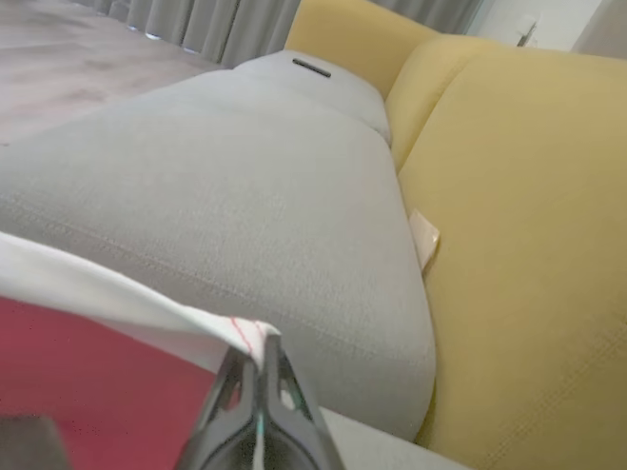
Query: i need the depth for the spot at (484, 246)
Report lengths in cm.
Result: 61.6 cm
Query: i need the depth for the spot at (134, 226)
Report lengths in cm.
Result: 45.3 cm
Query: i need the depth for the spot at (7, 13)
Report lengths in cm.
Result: 244.6 cm
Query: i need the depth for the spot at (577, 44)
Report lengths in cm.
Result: 151.3 cm
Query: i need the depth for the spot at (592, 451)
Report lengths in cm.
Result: 39.4 cm
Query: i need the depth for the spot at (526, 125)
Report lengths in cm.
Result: 70.6 cm
